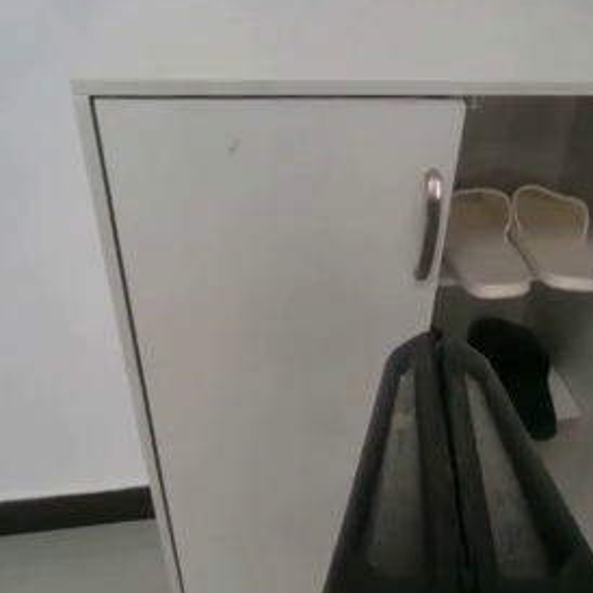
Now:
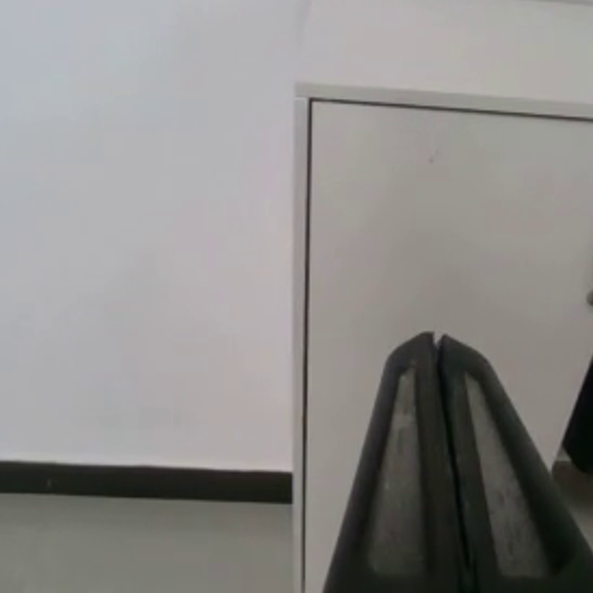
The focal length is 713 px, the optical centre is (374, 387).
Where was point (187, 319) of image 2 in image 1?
[22, 341]
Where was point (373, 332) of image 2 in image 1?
[205, 332]
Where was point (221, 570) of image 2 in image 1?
out of view
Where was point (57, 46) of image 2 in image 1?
out of view
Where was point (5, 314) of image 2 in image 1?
out of view
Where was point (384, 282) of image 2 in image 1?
[206, 280]
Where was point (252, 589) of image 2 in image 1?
out of view
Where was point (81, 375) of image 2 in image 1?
out of view
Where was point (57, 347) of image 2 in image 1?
out of view
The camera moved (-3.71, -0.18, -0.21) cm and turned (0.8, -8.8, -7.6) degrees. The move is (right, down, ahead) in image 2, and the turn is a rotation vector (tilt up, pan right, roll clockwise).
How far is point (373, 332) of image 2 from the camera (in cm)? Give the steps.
Same point in image 1: (205, 332)
Lens distortion: small
Corrected for the turn = (205, 332) rotated by (-0.8, 8.8, 7.6) degrees = (325, 329)
Parallax in x = 325 - 373 = -48 px
Pixels from centre = 325 - 374 = -49 px
Depth = (focal length * move right - pixels from centre * move ahead) / parallax = (713 * (-3.71) - (-49) * (-0.21)) / (-48) = (-2645.23 - 10.29) / (-48) = -2655.52 / (-48) = 55.3 cm
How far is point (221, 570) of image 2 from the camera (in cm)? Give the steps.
Same point in image 1: out of view, so can't triangulate
Estimated depth ≈ 101.3 cm
